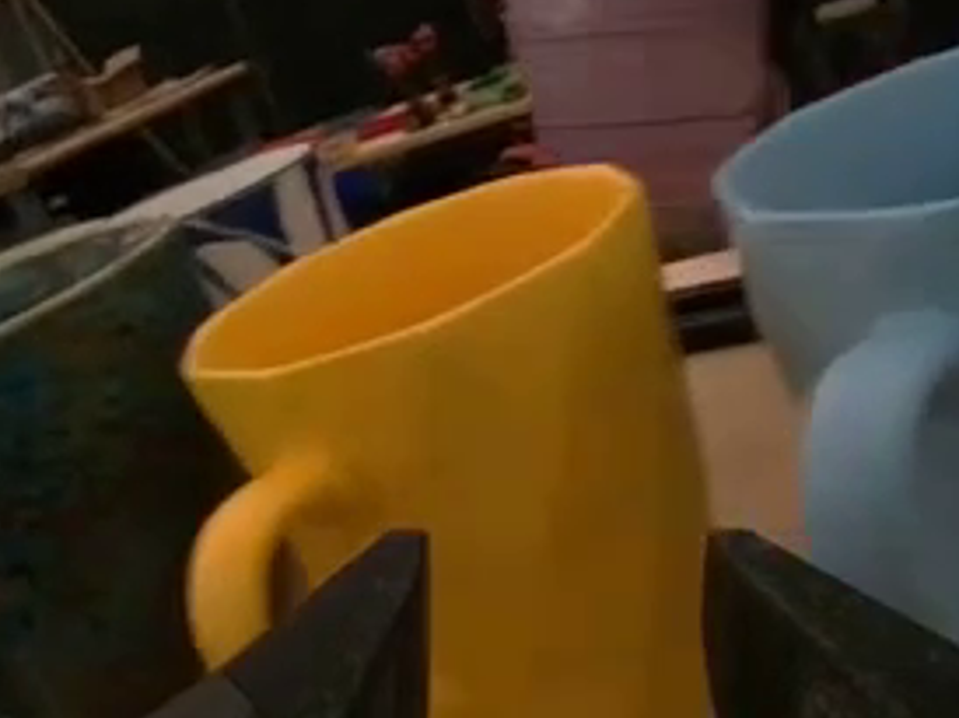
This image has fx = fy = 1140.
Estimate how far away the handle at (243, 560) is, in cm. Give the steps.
Real span: about 3.3 cm
Endpoints: (202, 653), (288, 461)
Span in pixels = sqrt((288 - 202)^2 + (653 - 461)^2) = 210 px
Distance = focal length * real span / span in pixels = 1140 * 3.3 / 210 = 17.9 cm
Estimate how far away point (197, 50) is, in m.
4.54
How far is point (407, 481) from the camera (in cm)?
18.6
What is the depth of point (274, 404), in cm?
18.5
